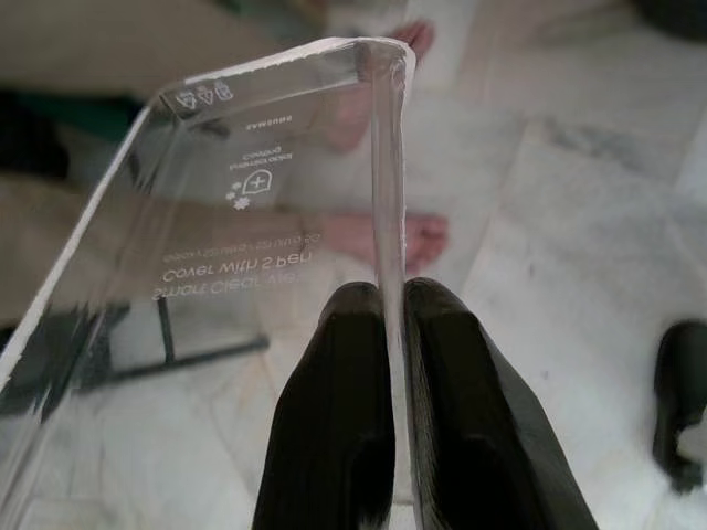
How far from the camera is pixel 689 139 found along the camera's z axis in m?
0.570

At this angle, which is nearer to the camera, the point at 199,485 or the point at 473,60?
the point at 473,60

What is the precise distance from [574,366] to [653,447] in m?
0.130

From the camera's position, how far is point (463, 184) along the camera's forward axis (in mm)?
679

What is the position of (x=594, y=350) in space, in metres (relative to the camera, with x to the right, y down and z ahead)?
(0.316, 0.119, 0.589)

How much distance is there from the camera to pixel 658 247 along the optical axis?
0.572m

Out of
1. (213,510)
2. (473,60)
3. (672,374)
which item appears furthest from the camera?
(213,510)

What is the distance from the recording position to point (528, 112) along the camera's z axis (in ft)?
2.137

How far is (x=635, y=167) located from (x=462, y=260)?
0.848ft

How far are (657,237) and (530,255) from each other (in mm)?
156

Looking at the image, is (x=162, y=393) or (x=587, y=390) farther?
(x=162, y=393)

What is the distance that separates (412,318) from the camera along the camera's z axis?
0.259ft

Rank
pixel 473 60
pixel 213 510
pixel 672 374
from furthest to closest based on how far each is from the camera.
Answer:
pixel 213 510 > pixel 473 60 > pixel 672 374

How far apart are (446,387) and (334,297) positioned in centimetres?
2.9

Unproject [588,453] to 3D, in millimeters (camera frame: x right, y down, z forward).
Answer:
(305, 254, 584)

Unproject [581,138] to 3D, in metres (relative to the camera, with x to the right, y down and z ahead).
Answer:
(0.313, -0.171, 0.620)

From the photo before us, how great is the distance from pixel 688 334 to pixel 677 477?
0.177m

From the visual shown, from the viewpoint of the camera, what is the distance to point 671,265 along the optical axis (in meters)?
0.565

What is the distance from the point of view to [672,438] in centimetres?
54.9

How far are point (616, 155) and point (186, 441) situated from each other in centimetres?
88.9

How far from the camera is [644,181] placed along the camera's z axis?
585 mm

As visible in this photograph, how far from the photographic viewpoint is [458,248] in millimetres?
672
